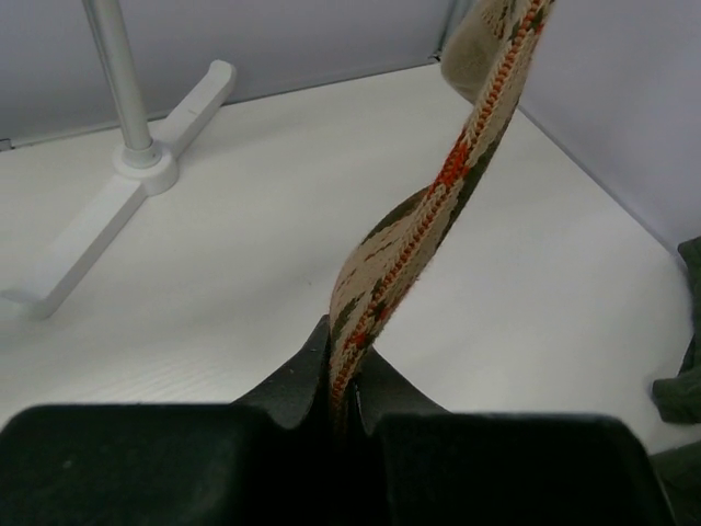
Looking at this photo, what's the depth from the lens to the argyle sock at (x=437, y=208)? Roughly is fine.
0.08m
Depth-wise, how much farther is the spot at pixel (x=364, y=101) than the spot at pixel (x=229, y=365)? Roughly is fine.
0.22m
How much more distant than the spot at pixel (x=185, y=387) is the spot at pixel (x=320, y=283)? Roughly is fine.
0.07m
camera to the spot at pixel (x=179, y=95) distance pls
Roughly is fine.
0.56m
